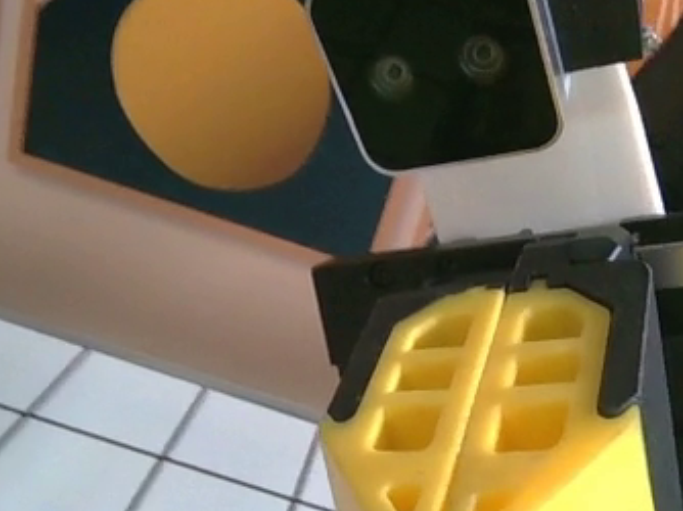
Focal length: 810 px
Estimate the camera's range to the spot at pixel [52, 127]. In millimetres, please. 716 millimetres.
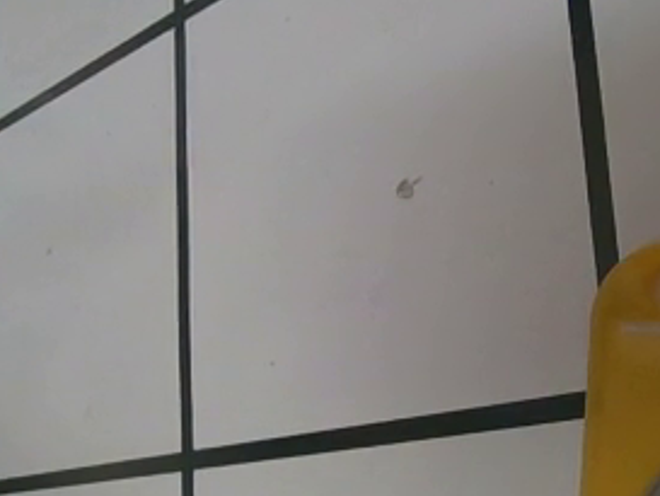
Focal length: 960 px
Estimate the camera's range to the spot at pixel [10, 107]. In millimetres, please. 278 millimetres.
